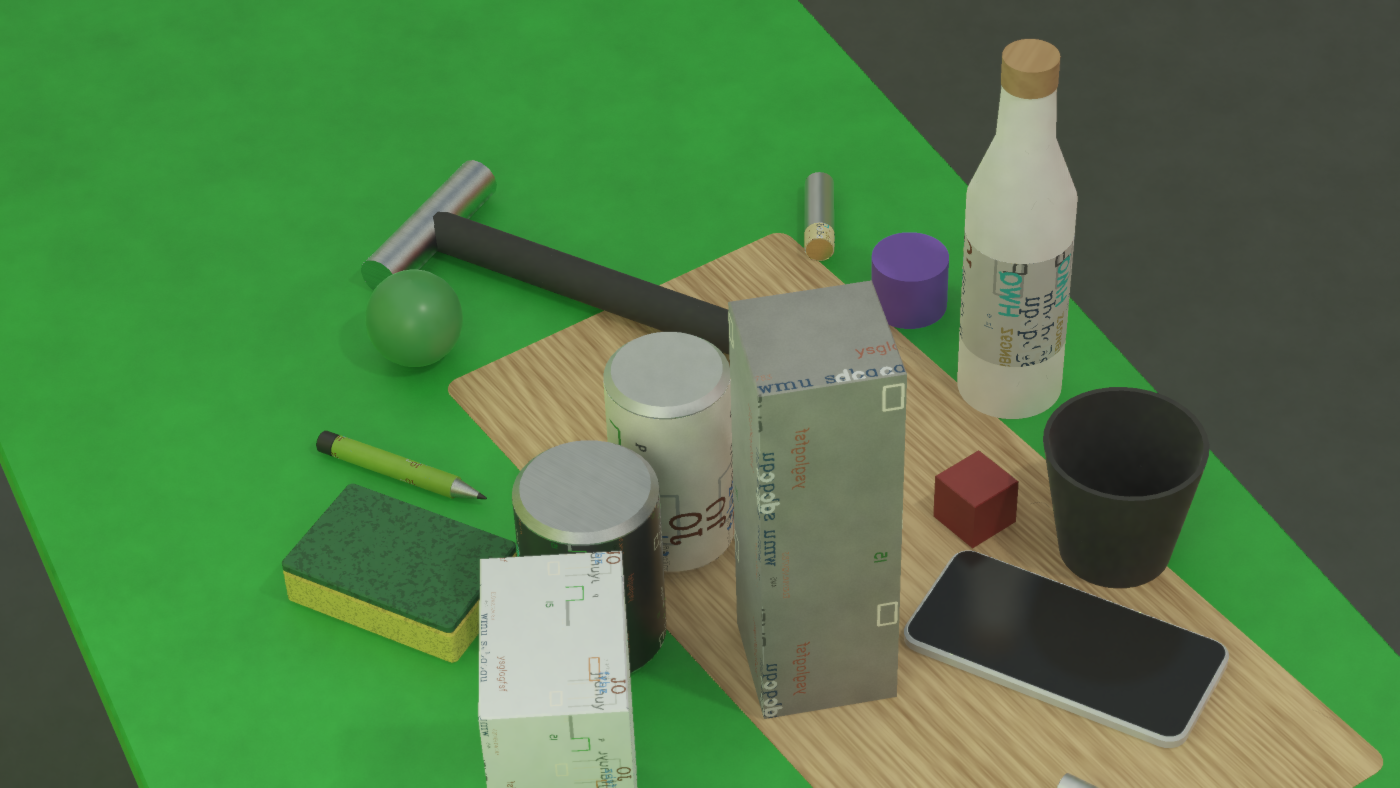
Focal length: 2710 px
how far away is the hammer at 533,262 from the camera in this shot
~5.3 feet

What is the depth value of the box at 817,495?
~4.2 feet

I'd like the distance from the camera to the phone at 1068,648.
~4.6 feet

